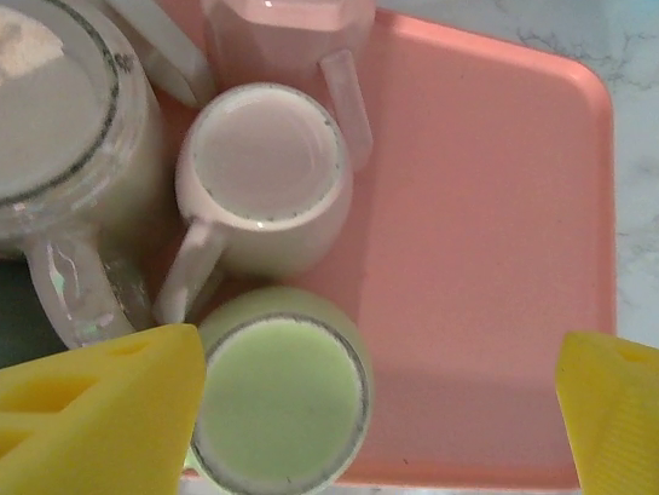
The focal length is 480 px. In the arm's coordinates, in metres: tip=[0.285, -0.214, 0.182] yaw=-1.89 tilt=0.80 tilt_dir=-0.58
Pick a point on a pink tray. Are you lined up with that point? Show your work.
Pink tray: at (487, 220)
Spot straight below the gripper: (331, 341)
Offset right in the picture: about 0.111 m
Offset up in the picture: about 0.069 m
Picture right, in the arm's axes = (cos(yaw), sin(yaw)) = (cos(-1.89), sin(-1.89)) = (-0.314, -0.949)
Picture up, in the arm's axes = (-sin(yaw), cos(yaw)) = (0.949, -0.314)
Move = offset right * picture right + offset up * picture up = 0.111 * (-0.314, -0.949) + 0.069 * (0.949, -0.314) = (0.031, -0.127) m
New position = tip + move = (0.285, -0.214) + (0.031, -0.127) = (0.316, -0.341) m
Length of the move = sqrt(0.031^2 + (-0.127)^2) = 0.131 m
Lined up (within 0.02 m)? 0.131 >= 0.02, so no
